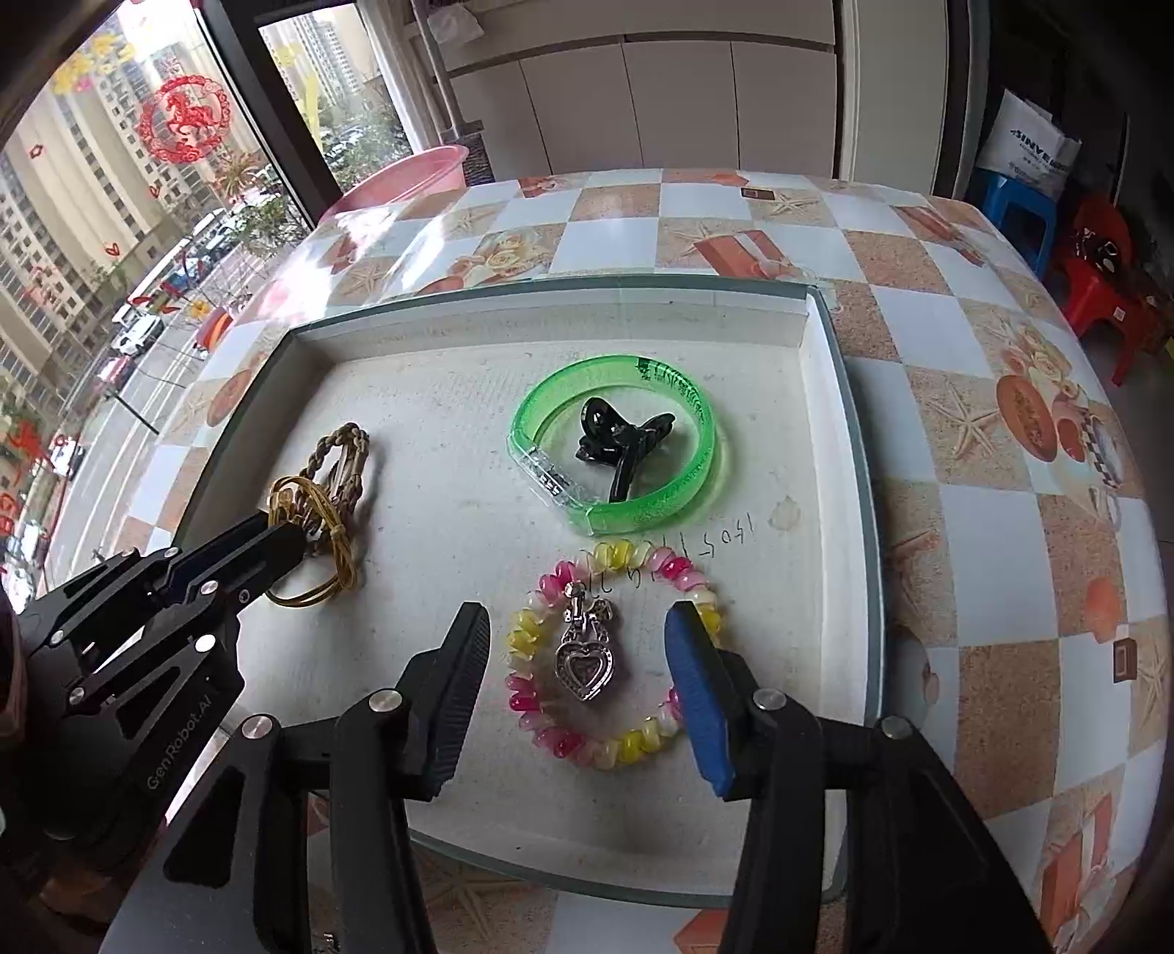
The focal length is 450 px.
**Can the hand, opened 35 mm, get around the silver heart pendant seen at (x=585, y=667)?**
yes

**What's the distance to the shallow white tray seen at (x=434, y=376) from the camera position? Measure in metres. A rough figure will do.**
around 0.22 m

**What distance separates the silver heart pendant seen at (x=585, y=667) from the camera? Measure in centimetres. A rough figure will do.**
around 13 cm

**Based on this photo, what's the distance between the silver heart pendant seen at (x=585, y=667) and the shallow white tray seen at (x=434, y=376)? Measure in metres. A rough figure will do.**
around 0.16 m

